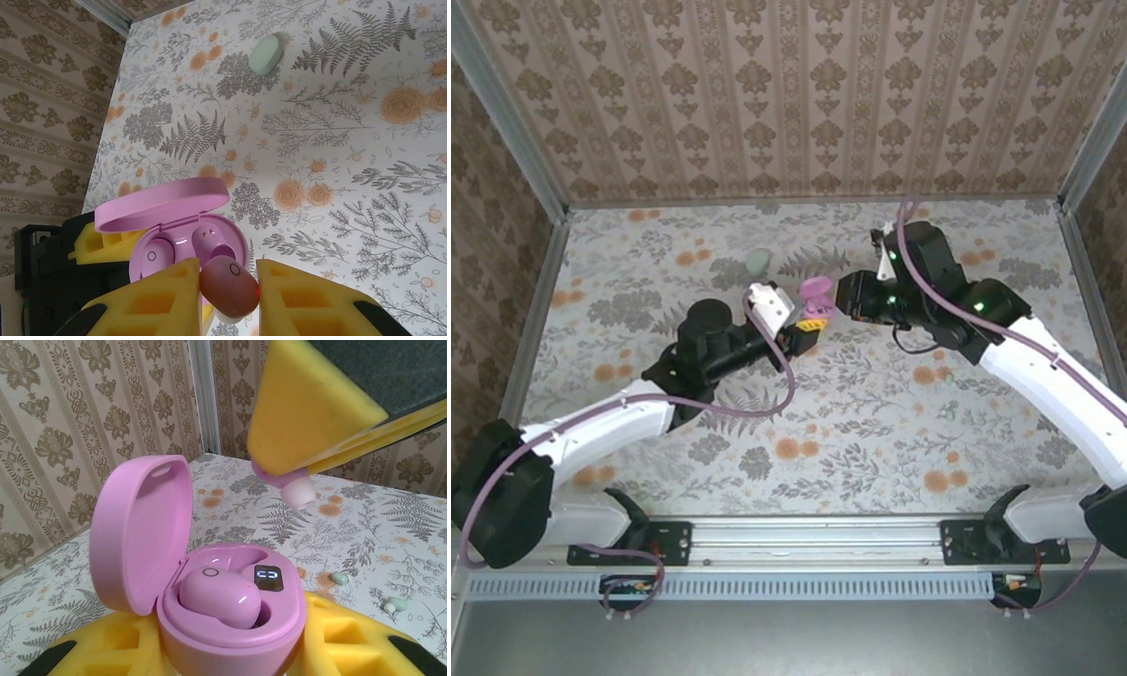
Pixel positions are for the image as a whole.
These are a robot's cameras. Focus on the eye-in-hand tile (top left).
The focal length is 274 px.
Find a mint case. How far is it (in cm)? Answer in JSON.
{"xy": [267, 54], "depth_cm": 41.7}
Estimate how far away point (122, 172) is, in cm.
59.1
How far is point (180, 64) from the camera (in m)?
0.566
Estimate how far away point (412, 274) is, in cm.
27.9
